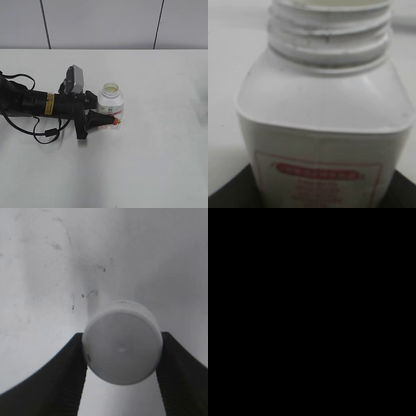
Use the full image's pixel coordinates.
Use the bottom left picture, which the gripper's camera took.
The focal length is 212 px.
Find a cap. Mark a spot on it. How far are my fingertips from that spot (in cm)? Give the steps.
Where the fingertips would meet: at (122, 348), depth ≈ 12.1 cm
Cap: at (122, 343), depth ≈ 10.3 cm
Ahead = object depth - fingertip depth = 10.3 - 12.1 = -1.8 cm
Right of the fingertips ≈ 0.0 cm
Down from the fingertips ≈ -0.7 cm
Straight-line distance = sqrt(ahead^2 + right^2 + down^2) = sqrt((-1.8)^2 + 0.0^2 + (-0.7)^2) = 1.9 cm
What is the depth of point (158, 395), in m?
0.159
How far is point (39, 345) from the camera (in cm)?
14.7
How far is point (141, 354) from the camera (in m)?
0.103
